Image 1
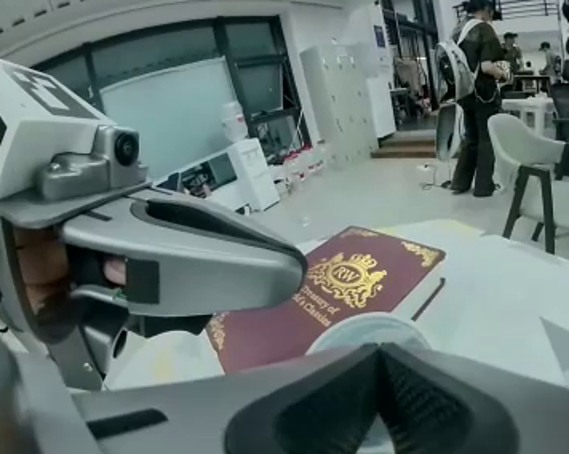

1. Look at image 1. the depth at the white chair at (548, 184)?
46 cm
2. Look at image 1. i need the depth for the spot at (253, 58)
319 cm
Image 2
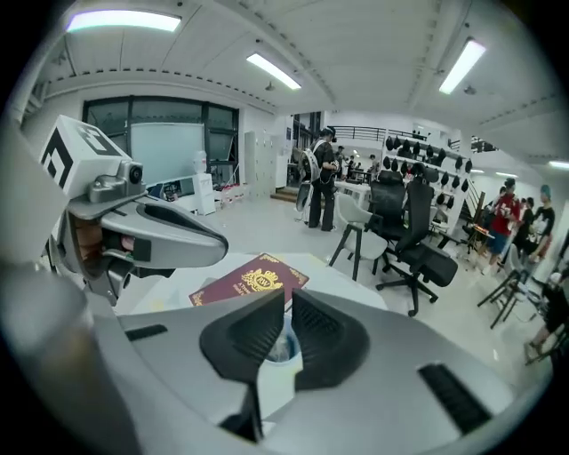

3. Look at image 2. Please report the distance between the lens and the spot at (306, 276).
30 cm
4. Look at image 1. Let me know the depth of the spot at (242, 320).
25 cm
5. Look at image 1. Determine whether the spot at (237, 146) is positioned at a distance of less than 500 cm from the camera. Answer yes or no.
yes
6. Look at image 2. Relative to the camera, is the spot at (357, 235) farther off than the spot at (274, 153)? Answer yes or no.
no
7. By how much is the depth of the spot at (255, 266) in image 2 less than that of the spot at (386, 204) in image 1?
175 cm
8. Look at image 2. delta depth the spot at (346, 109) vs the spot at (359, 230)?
178 cm
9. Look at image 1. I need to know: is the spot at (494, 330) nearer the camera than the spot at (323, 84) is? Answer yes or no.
yes
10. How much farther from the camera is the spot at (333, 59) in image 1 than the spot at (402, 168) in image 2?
94 cm
